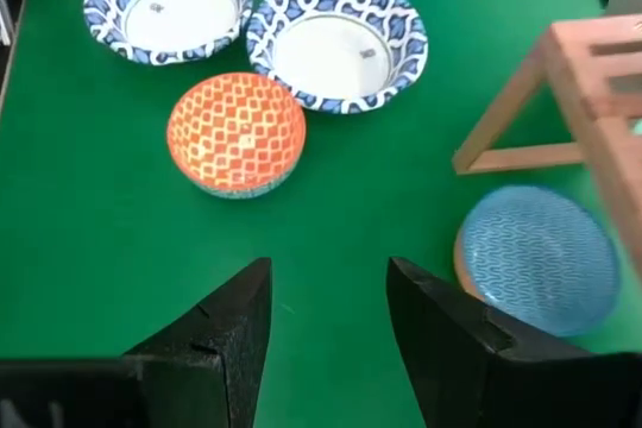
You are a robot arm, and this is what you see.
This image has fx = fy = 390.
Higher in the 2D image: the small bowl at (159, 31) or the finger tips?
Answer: The small bowl at (159, 31)
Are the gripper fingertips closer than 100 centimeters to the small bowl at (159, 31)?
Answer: Yes
